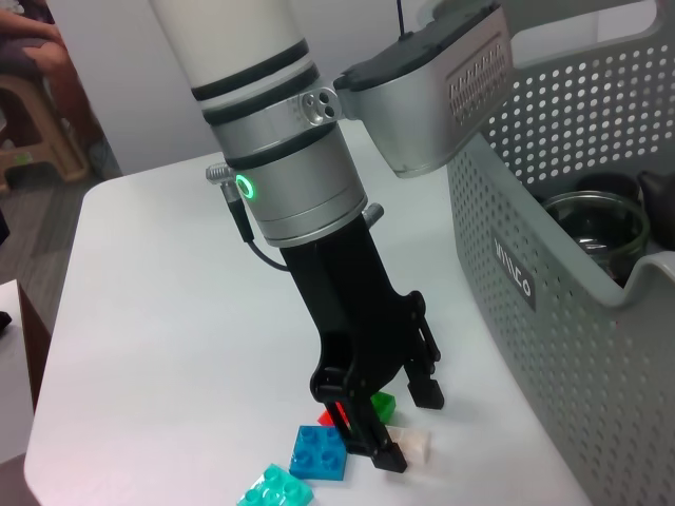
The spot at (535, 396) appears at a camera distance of 0.358m.
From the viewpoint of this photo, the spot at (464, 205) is 0.408m away.
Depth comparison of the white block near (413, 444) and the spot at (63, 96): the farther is the spot at (63, 96).
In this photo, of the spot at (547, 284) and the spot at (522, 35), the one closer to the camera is the spot at (547, 284).
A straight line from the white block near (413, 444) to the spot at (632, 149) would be 0.313m long.
